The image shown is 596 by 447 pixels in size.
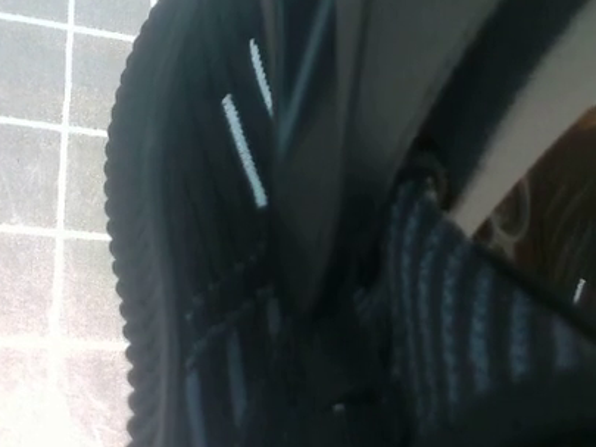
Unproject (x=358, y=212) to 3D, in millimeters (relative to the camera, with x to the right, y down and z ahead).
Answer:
(10, -2, 142)

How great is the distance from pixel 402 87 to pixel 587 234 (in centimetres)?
32.1

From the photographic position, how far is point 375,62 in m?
0.131

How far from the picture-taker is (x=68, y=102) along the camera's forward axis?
0.391 meters

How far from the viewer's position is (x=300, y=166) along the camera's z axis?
0.494 feet

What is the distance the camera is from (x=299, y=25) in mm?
146

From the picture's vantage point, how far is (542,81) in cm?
13.2

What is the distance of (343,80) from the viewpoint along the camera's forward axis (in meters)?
0.135

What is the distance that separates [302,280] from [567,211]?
0.312m

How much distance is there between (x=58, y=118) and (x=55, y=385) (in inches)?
4.62

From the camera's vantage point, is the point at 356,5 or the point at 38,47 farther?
the point at 38,47

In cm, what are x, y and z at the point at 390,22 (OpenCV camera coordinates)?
(1.3, -2.9, 12.7)

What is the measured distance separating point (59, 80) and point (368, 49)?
0.946ft

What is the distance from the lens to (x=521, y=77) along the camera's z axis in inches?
5.15

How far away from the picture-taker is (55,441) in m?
0.363

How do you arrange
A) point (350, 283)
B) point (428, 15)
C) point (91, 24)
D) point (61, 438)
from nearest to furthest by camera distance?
1. point (428, 15)
2. point (350, 283)
3. point (61, 438)
4. point (91, 24)

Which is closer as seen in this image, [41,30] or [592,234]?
[41,30]

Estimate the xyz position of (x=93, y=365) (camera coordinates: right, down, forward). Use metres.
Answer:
(-0.088, 0.061, 0.376)

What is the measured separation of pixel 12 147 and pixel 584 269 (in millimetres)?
265

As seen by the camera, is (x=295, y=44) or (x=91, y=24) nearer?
(x=295, y=44)

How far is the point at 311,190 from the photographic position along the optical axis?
0.487 ft

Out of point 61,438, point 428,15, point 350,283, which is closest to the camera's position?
point 428,15

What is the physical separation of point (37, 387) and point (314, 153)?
25.6cm
